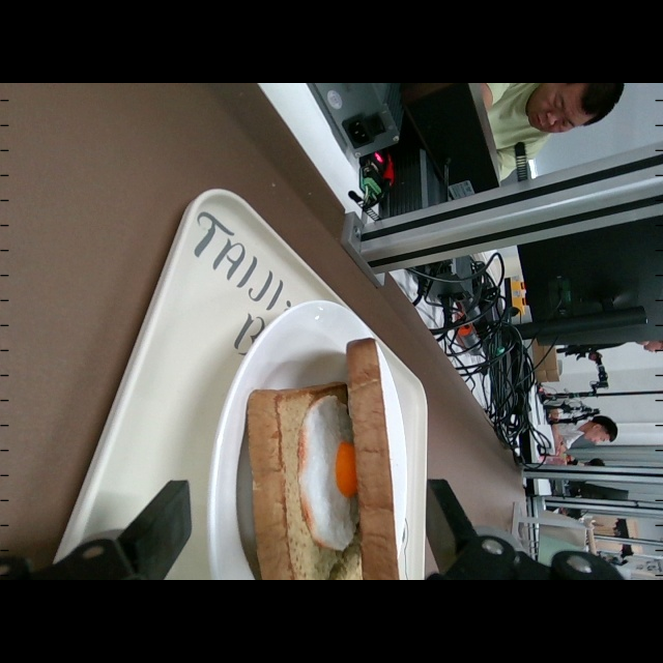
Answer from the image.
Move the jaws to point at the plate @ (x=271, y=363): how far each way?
To aim the arm at the plate @ (x=271, y=363), jog it 2.7 cm to the left and 4.0 cm up.

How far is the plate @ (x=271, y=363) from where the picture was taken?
The depth at the plate @ (x=271, y=363) is 23.5 cm.

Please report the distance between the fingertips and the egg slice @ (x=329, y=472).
The distance separating the egg slice @ (x=329, y=472) from the fingertips is 7.3 cm.

